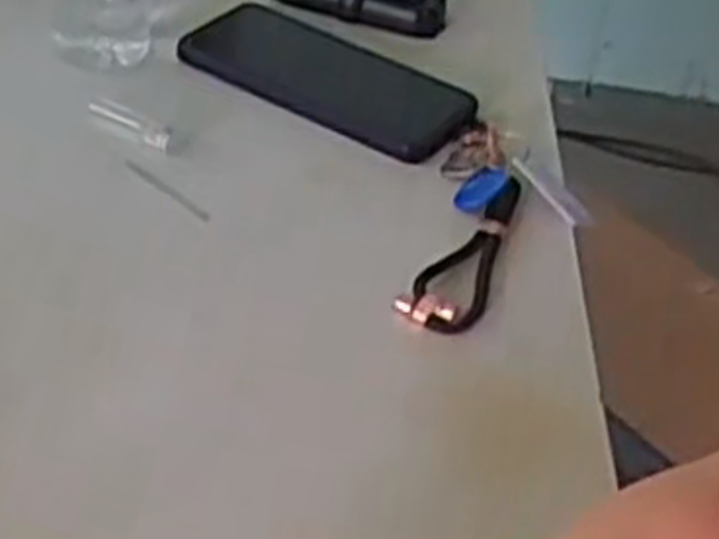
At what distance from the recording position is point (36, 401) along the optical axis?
1.667 feet

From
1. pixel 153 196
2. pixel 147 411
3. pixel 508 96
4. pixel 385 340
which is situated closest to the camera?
pixel 147 411

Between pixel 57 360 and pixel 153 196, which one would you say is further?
pixel 153 196

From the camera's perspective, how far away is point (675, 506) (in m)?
0.412

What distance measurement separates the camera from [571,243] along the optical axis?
674mm

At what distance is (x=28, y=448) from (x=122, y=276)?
0.119m

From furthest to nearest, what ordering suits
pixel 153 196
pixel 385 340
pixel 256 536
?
pixel 153 196
pixel 385 340
pixel 256 536

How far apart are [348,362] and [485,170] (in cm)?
16.7

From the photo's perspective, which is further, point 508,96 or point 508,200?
point 508,96

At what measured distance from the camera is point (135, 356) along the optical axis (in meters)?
0.544

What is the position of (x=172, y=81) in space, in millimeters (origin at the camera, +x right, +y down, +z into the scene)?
(-107, -108, 727)

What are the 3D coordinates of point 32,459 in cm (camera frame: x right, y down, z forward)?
(-12.5, 7.3, 48.3)

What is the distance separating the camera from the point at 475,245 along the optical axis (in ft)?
2.088

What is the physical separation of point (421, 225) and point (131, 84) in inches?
7.72

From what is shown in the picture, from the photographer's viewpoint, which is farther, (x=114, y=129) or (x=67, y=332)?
(x=114, y=129)

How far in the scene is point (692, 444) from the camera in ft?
4.813

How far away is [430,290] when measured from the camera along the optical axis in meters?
0.593

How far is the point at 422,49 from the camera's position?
0.798m

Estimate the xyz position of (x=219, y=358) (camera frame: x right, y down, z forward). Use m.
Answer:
(-0.061, 0.039, 0.553)

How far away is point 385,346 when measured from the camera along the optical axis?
0.571 metres

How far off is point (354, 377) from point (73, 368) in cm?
12.0

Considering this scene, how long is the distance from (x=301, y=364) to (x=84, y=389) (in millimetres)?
95

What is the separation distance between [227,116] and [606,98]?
185.2cm
